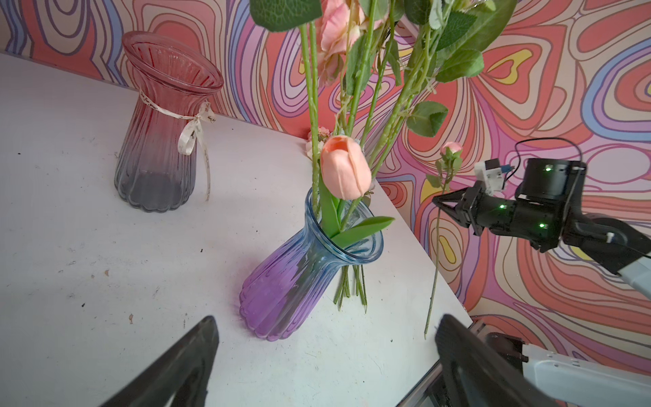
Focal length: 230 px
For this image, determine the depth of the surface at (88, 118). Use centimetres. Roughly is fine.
roughly 40 cm

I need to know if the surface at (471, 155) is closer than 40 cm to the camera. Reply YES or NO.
NO

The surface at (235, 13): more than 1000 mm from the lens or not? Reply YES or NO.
NO

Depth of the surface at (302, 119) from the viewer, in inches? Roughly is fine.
roughly 32 in

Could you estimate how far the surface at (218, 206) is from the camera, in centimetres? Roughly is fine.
roughly 44 cm

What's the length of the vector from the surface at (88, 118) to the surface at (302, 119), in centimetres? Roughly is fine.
roughly 54 cm

